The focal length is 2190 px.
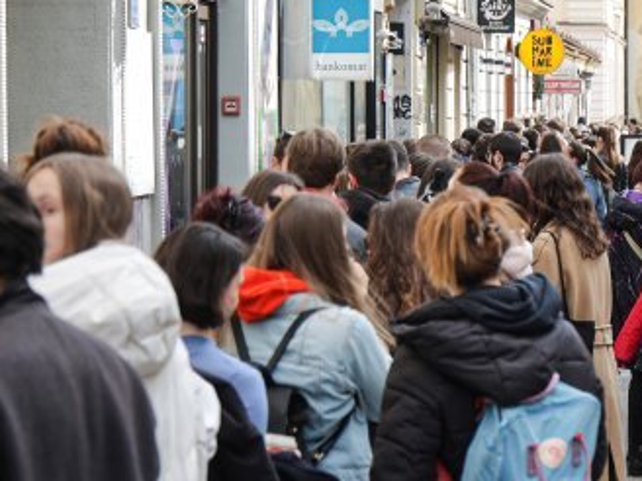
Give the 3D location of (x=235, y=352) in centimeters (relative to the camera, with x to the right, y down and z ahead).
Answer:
(-24, 32, 615)

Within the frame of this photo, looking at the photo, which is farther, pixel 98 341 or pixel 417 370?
pixel 417 370

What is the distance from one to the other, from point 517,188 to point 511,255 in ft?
10.6

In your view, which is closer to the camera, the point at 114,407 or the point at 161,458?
the point at 114,407

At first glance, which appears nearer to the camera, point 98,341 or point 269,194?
point 98,341

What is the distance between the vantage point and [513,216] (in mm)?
5956

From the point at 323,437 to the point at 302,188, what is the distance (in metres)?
2.96

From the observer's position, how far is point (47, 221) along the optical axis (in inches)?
187

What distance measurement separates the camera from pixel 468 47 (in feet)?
133

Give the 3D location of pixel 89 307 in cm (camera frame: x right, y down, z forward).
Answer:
(-48, 14, 449)

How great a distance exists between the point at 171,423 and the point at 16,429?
1.13 metres

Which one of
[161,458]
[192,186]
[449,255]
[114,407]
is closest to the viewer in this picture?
[114,407]

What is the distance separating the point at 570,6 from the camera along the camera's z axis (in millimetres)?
70275

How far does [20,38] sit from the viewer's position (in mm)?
13834

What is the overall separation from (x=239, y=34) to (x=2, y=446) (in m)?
14.9

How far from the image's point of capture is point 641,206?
1216 cm

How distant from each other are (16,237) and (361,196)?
6.14 meters

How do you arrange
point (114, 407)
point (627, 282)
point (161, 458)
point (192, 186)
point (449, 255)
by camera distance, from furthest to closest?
point (192, 186) → point (627, 282) → point (449, 255) → point (161, 458) → point (114, 407)

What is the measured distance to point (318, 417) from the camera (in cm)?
618

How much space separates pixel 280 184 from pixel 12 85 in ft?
18.5

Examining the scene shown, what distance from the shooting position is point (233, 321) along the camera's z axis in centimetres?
617

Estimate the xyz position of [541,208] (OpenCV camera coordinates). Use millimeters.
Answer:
(926, -136, 9179)

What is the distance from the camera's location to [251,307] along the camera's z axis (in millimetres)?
6134
